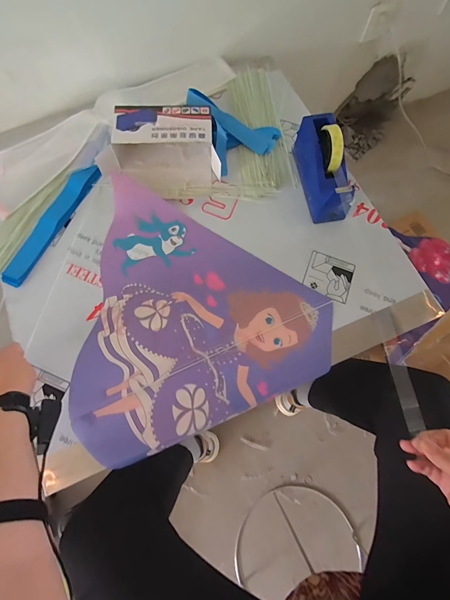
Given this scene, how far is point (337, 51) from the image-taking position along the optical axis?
3.065 ft

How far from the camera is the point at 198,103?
2.282ft

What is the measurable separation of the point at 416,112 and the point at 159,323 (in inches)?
53.23

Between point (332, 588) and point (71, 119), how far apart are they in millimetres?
1059

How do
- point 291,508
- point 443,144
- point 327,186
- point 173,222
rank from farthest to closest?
1. point 443,144
2. point 291,508
3. point 173,222
4. point 327,186

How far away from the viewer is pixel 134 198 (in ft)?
2.096

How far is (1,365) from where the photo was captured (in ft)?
1.461

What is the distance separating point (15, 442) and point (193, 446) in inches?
21.09

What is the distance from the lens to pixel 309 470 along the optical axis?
88.0 centimetres

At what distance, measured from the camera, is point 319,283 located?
0.593m

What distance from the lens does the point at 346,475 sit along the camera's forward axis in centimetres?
86.8

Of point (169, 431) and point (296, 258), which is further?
point (296, 258)

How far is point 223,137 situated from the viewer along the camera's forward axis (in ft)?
2.217

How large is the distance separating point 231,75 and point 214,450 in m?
1.035

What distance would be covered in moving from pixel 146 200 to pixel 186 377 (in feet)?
1.270

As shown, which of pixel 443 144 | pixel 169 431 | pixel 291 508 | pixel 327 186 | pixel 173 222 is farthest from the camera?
pixel 443 144

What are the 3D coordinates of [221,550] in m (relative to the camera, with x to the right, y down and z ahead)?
(-0.011, 0.706, 0.829)

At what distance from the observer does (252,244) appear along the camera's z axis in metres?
0.618

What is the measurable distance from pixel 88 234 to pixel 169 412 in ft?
1.313

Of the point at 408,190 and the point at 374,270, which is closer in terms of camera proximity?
the point at 374,270

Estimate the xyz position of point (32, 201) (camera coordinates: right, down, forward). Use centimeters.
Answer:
(-41.9, -21.5, 63.8)

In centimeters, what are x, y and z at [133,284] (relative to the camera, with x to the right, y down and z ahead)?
(-18.4, -3.0, 59.2)
